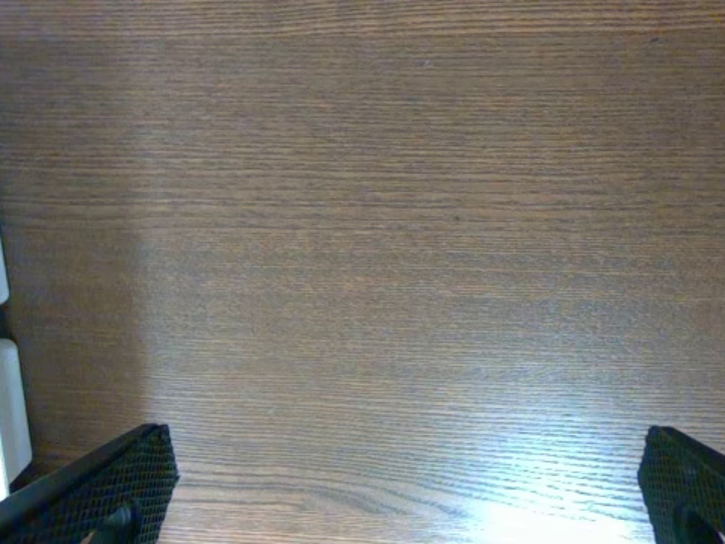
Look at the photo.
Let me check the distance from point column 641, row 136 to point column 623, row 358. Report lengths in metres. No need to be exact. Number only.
0.12

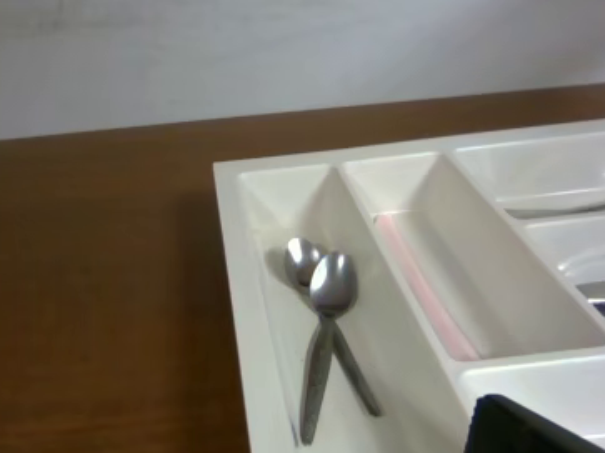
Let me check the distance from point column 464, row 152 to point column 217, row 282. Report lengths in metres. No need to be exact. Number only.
0.21

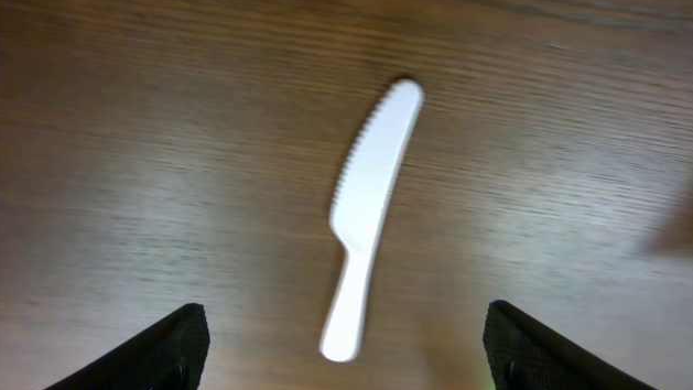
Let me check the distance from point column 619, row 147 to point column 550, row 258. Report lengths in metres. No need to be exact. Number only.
0.06

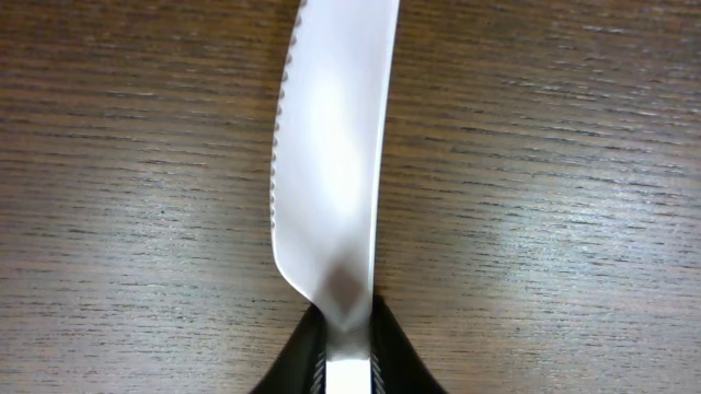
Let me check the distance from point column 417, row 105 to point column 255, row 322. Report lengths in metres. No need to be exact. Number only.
0.07

